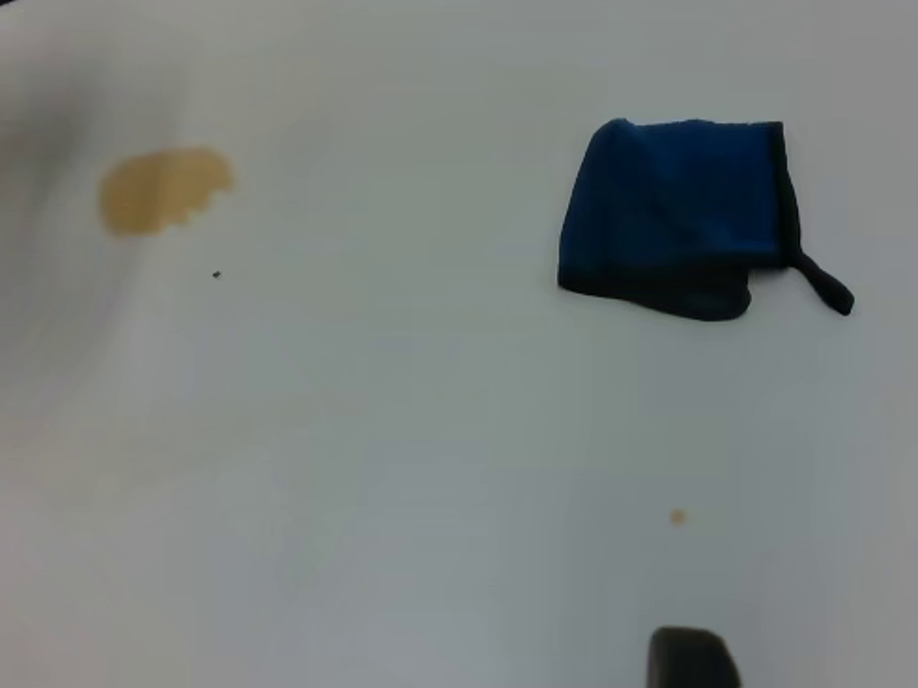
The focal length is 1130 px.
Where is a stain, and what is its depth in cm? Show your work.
Location: (163, 189)
Edge pixels: (99, 204), (233, 177)
Apparent size = √((233 − 99)² + (204 − 177)²) = 137 px
Actual size ≈ 7.2 cm
Depth = focal length × actual size / apparent size = 1130 × 7.2 / 137 = 59.4 cm
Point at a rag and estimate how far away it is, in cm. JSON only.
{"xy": [675, 215], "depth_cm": 60.0}
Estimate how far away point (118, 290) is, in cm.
58.5
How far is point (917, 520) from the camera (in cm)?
51.4
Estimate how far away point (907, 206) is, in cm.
61.7
